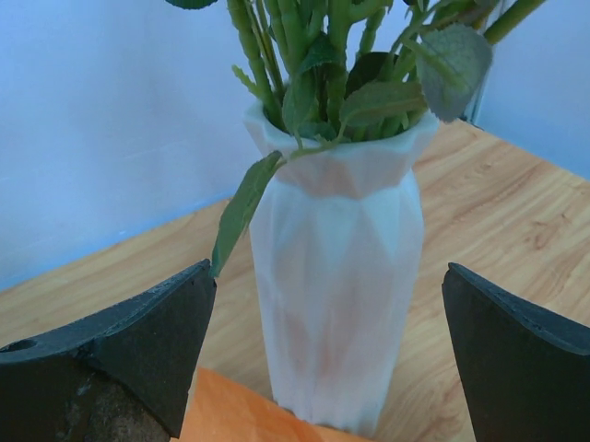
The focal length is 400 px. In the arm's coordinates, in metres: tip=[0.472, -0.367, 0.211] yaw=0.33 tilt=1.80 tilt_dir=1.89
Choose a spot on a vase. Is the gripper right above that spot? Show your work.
Vase: pixel (338, 220)
Where the gripper would land: (330, 290)
Gap right in the picture ≈ 0.004 m
Gap up in the picture ≈ 0.007 m
Picture right, in the arm's axes = (cos(yaw), sin(yaw)) = (cos(0.33), sin(0.33)) = (0.946, 0.324)
Picture up, in the arm's axes = (-sin(yaw), cos(yaw)) = (-0.324, 0.946)
Move = gap right * picture right + gap up * picture up = 0.004 * (0.946, 0.324) + 0.007 * (-0.324, 0.946) = (0.002, 0.008) m
New position = tip + move = (0.472, -0.367) + (0.002, 0.008) = (0.474, -0.359) m
Length of the move = sqrt(0.002^2 + 0.008^2) = 0.008 m
Lined up (within 0.02 m)? 0.008 < 0.02, so yes
